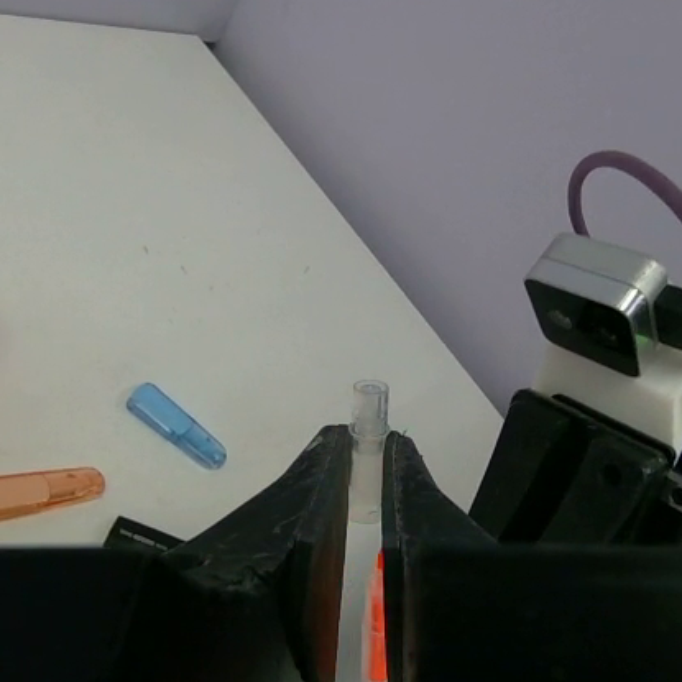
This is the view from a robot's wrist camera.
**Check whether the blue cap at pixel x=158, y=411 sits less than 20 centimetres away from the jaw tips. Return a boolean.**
False

